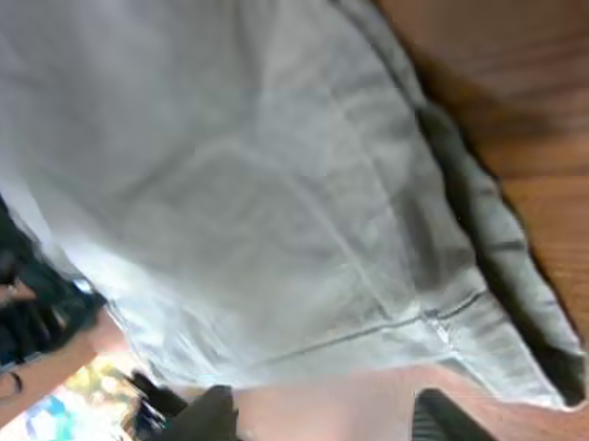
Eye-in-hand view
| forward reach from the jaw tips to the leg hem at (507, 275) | 0.041 meters |
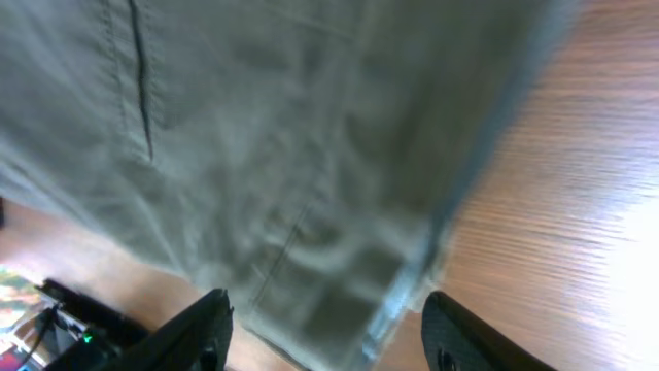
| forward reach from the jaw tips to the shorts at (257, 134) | 0.061 meters |
